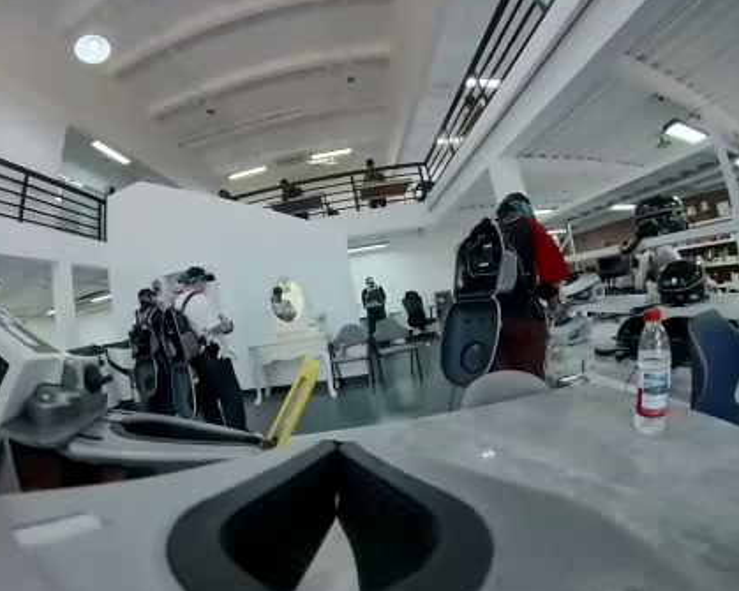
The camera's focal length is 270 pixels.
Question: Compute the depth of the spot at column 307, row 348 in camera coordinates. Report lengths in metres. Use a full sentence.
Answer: The range from the camera to the spot at column 307, row 348 is 3.050 m.

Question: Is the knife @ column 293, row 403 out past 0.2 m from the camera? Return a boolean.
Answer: false

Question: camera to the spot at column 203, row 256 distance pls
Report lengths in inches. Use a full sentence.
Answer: The camera is separated from the spot at column 203, row 256 by 126.8 in.

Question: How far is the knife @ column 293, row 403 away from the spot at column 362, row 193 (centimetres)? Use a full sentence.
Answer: The segment joining the knife @ column 293, row 403 and the spot at column 362, row 193 has a length of 527.2 cm.

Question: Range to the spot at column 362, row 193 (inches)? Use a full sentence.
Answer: In camera coordinates, the spot at column 362, row 193 has a depth of 197.0 in.

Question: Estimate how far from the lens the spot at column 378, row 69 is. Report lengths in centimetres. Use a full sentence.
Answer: The spot at column 378, row 69 is at a depth of 460.4 cm.

